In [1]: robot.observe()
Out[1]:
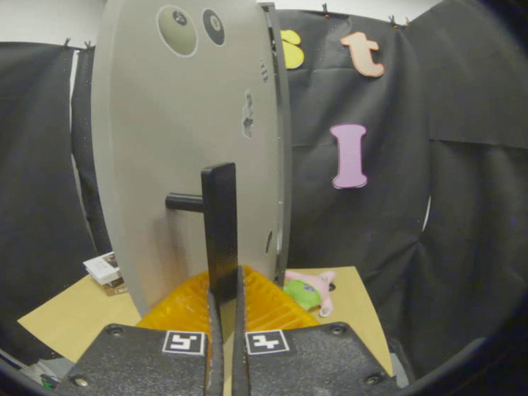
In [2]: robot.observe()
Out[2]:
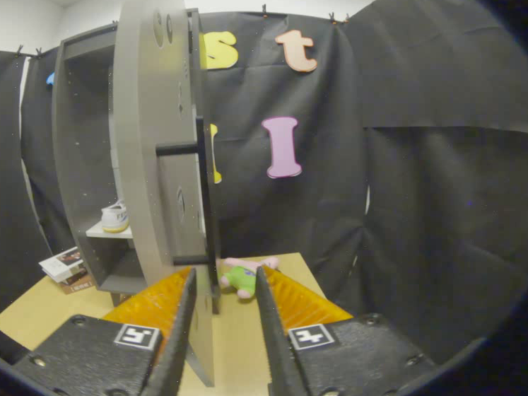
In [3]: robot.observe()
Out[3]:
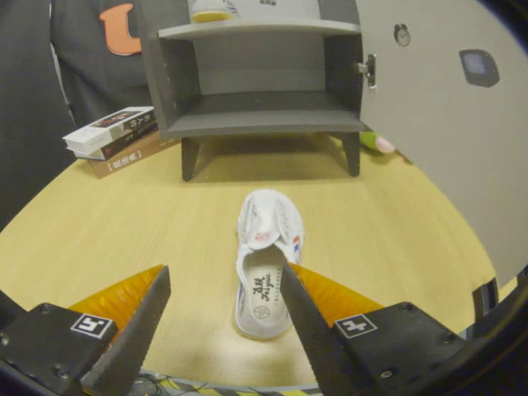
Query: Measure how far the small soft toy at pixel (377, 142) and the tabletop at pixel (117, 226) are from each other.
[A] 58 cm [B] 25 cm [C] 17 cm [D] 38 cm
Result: [A] 58 cm
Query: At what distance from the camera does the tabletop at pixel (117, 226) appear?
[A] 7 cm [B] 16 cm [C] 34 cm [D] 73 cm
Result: [C] 34 cm
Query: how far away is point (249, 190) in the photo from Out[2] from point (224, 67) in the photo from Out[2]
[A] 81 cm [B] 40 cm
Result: [B] 40 cm
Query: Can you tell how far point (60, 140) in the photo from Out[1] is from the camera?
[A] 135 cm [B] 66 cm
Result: [B] 66 cm
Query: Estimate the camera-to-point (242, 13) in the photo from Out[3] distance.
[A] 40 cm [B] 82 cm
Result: [A] 40 cm
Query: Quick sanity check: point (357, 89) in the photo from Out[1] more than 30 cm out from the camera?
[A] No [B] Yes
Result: [B] Yes
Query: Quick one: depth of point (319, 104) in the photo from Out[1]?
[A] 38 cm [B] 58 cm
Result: [B] 58 cm
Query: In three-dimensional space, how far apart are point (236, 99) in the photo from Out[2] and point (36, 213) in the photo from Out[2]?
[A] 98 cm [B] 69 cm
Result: [A] 98 cm
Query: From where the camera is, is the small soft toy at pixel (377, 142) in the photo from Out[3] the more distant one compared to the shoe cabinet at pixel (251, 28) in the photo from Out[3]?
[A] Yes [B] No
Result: [A] Yes
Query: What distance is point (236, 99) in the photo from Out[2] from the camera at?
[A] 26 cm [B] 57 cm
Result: [B] 57 cm
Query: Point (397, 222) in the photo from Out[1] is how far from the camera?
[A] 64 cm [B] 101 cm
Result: [A] 64 cm
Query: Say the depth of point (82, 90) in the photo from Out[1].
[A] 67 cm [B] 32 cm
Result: [A] 67 cm
